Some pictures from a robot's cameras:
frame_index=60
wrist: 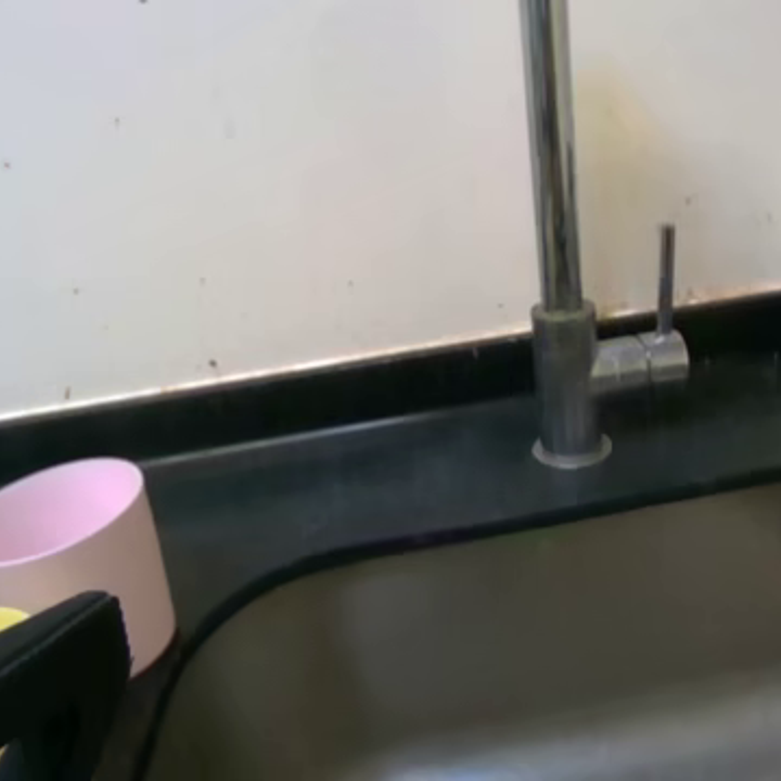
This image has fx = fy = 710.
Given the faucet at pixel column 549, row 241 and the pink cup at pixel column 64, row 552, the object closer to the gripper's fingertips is the pink cup.
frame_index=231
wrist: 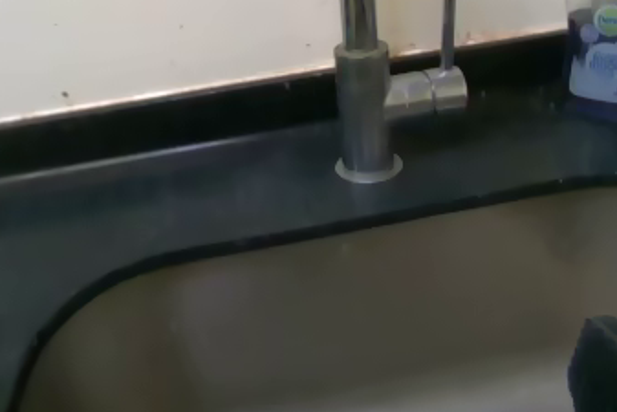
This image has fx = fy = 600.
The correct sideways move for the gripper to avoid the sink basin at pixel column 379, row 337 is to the left.
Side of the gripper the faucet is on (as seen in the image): right
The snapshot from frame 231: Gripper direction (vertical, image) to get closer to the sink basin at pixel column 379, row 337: down.
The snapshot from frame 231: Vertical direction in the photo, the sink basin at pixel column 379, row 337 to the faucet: up.
